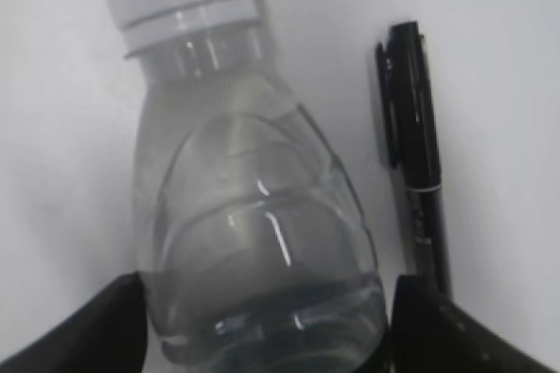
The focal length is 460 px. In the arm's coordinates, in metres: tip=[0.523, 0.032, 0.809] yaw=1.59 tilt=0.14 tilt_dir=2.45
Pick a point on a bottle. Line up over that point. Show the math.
Bottle: pixel (257, 287)
Where the gripper would land: (267, 322)
Gap right in the picture ≈ -0.004 m
Gap up in the picture ≈ 0.016 m
Picture right, in the arm's axes = (cos(yaw), sin(yaw)) = (cos(1.59), sin(1.59)) = (-0.019, 1.000)
Picture up, in the arm's axes = (-sin(yaw), cos(yaw)) = (-1.000, -0.019)
Move = gap right × picture right + gap up × picture up = -0.004 × (-0.019, 1.000) + 0.016 × (-1.000, -0.019) = (-0.016, -0.004) m
Goal = tip + move = (0.523, 0.032) + (-0.016, -0.004) = (0.507, 0.028) m
Distance to move = √((-0.016)² + (-0.004)²) = 0.016 m
Lined up before moving (within 0.02 m)? 0.016 < 0.02, so yes
